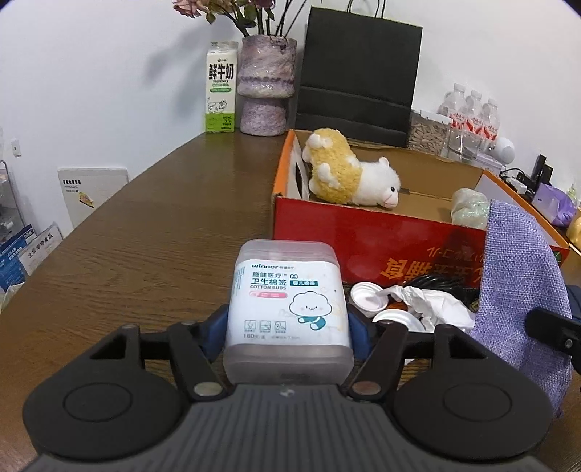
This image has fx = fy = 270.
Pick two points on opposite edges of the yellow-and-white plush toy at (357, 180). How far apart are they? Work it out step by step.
True size ~ 13.9 cm
Endpoints: (303, 149), (397, 203)
Size in pixels = sqrt((397 - 303)**2 + (203 - 149)**2) = 108 px
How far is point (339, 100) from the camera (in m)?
0.529
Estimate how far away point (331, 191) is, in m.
0.304
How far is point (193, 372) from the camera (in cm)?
6.6
